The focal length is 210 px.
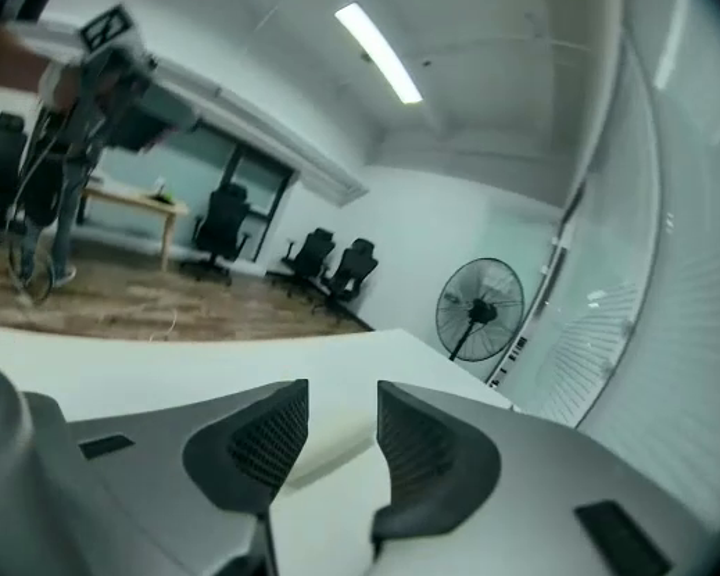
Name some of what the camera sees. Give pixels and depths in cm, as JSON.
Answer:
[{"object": "case", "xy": [329, 440], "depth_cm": 27.6}, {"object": "fan", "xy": [479, 311], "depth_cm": 140.9}]

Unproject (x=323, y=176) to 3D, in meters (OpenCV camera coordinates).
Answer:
(-0.547, -1.723, 2.966)

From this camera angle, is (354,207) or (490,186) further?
(354,207)

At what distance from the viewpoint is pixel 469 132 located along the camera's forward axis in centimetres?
235.9

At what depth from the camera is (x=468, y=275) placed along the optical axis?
1.594 meters

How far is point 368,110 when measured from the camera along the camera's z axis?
277.6cm

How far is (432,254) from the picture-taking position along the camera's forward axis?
8.325 ft

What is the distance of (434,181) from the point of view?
8.504 ft

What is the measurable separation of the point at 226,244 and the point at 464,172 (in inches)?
123.40

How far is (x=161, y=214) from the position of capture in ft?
4.302

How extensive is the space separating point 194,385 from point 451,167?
3.222 m

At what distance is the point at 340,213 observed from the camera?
3454 mm

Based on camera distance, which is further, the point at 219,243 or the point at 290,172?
the point at 290,172

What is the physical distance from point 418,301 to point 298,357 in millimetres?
2303

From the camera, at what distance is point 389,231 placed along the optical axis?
114.54 inches

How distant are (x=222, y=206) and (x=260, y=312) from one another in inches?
53.25

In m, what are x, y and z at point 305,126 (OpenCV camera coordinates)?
(-0.718, -2.203, 2.357)
